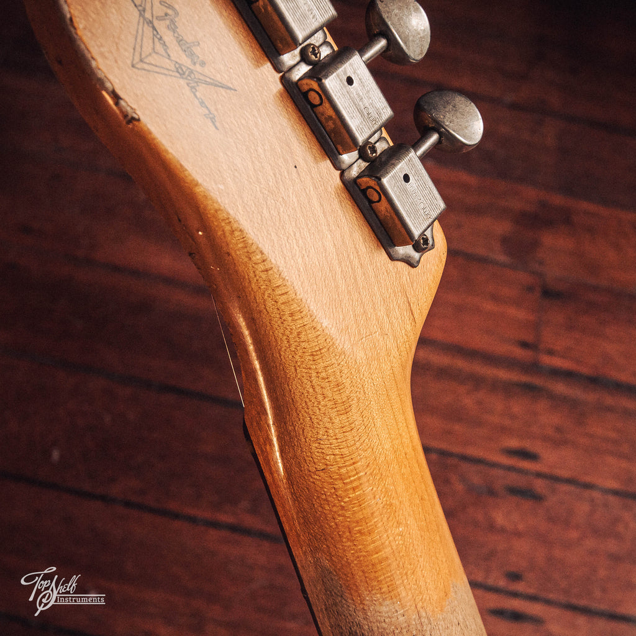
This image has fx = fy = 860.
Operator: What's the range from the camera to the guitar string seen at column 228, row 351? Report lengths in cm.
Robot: Close to 18.3 cm.
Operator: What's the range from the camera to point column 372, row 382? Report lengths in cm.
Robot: Close to 18.2 cm.
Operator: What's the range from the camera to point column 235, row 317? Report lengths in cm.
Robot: Close to 17.1 cm.
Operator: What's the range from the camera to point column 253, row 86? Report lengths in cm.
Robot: Close to 16.4 cm.
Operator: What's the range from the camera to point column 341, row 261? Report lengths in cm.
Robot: Close to 17.6 cm.
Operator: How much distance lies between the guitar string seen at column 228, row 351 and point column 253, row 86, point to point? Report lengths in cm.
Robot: Looks like 5.5 cm.
